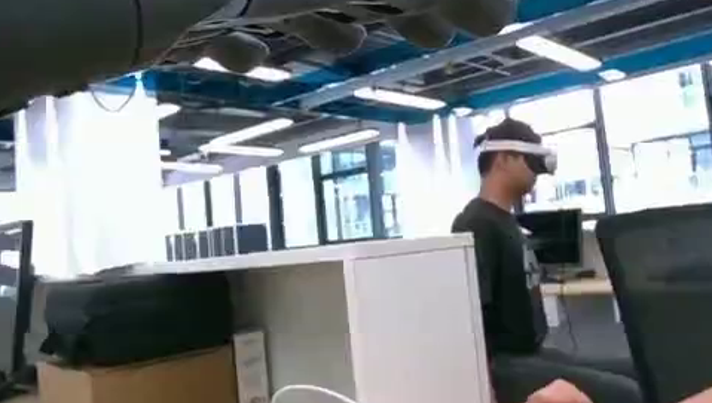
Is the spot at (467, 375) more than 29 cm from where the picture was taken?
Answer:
Yes
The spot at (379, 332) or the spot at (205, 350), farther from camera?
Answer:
The spot at (205, 350)
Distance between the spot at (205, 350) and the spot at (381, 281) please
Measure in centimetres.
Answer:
39.4 cm
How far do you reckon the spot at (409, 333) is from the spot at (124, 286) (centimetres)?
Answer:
41.3 cm
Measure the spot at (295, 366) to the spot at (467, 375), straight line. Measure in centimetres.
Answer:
31.6 cm
